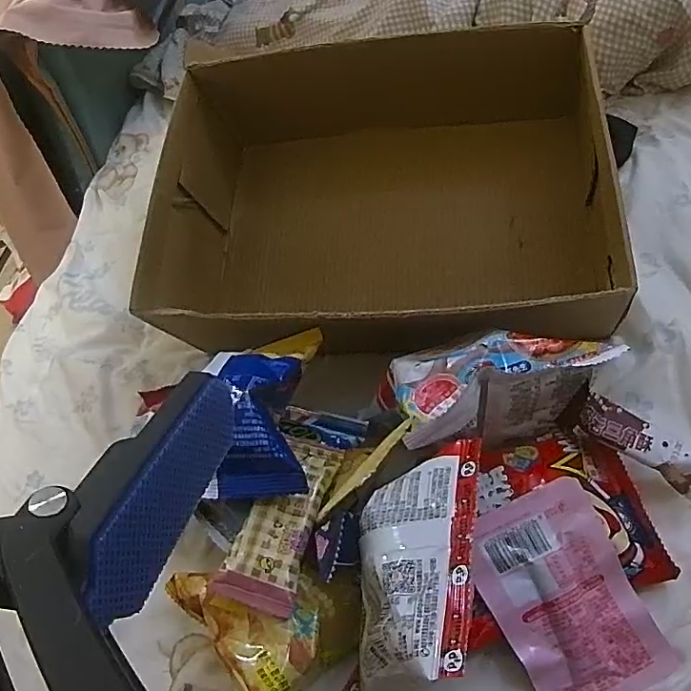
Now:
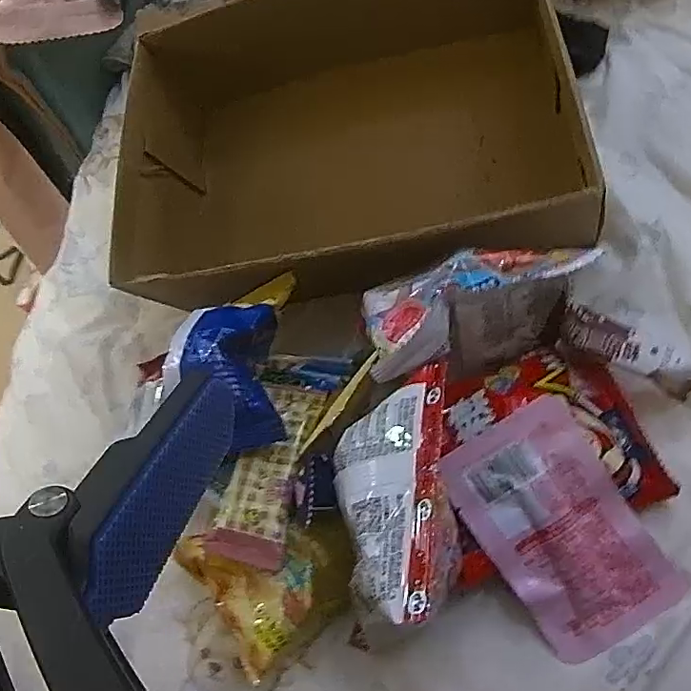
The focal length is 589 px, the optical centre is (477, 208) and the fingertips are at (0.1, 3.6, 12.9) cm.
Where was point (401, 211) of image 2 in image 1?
[430, 282]
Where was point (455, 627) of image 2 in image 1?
[453, 687]
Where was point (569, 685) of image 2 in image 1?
out of view
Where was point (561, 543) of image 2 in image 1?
[566, 615]
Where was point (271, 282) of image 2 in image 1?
[298, 335]
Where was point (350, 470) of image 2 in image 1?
[380, 531]
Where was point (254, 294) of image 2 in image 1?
[279, 344]
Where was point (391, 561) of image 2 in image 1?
[424, 621]
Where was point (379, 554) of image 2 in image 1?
[412, 613]
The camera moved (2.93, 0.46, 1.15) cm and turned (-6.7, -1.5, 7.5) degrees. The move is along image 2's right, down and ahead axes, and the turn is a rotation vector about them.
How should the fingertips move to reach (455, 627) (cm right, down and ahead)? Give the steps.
Match in image 1: (453, 687)
Lens distortion: too large to triangulate
Estimated depth: about 20.3 cm
Right of the camera: about -0.9 cm
Down from the camera: about 17.7 cm
Offset = (right, down, depth) - fingertips = (-0.9, 17.7, 20.3) - (0.1, 3.6, 12.9) = (-1.0, 14.1, 7.4) cm
Would the fingertips close on that exact spot? no
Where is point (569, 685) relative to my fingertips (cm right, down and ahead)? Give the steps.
Match in image 1: out of view, so can't triangulate
Estimated depth: about 17.5 cm
Right of the camera: about 3.7 cm
Down from the camera: about 19.0 cm
Offset = (right, down, depth) - fingertips = (3.7, 19.0, 17.5) - (0.1, 3.6, 12.9) = (3.6, 15.4, 4.6) cm
Would the fingertips close on that exact spot? no
